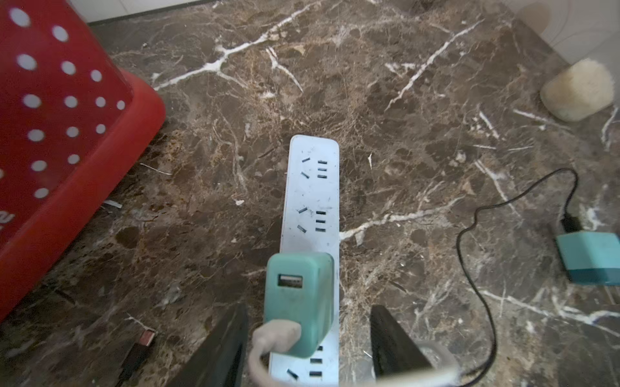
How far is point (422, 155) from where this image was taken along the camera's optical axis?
0.240 metres

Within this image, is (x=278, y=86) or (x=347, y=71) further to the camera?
(x=347, y=71)

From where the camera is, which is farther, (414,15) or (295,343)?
(414,15)

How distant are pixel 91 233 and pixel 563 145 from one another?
0.517 metres

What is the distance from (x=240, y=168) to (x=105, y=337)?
0.482ft

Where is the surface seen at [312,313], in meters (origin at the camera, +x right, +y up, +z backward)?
(0.002, -0.049, -0.095)

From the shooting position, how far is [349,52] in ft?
0.915

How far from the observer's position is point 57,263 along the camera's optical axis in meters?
0.157

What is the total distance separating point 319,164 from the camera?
18.3 cm

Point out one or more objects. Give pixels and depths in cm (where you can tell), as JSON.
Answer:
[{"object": "green charger", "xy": [299, 302], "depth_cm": 9.7}, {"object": "white cable", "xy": [268, 338]}, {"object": "blue power strip", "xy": [310, 188], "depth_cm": 17.4}, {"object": "jar", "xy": [577, 90]}, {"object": "red toaster", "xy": [60, 133], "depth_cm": 12.6}]

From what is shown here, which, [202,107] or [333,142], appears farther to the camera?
[202,107]

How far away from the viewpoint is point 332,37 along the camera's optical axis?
0.284m

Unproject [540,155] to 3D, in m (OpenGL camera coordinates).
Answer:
(0.288, 0.044, -0.267)

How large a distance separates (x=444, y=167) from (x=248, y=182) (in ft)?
0.690

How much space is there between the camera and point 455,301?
0.627 feet

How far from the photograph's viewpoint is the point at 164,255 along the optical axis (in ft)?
0.555

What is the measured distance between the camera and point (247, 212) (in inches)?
7.48

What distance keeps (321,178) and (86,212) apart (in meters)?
0.171
